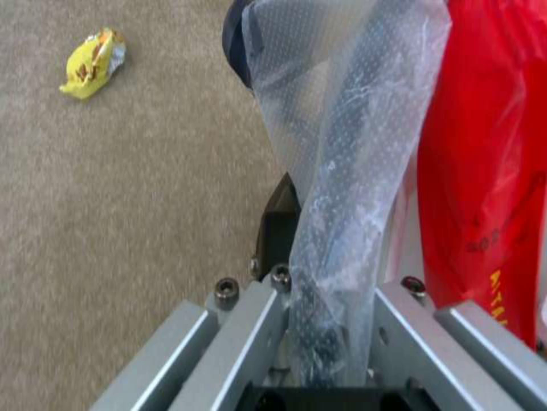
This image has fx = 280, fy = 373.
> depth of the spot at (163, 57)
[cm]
42.7 centimeters
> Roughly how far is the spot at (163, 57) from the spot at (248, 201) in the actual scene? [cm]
22.3 centimeters
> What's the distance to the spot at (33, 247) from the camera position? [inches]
12.8 inches
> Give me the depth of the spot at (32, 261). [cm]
31.9 centimeters
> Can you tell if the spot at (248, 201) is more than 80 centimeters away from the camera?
nope
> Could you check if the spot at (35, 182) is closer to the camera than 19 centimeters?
nope
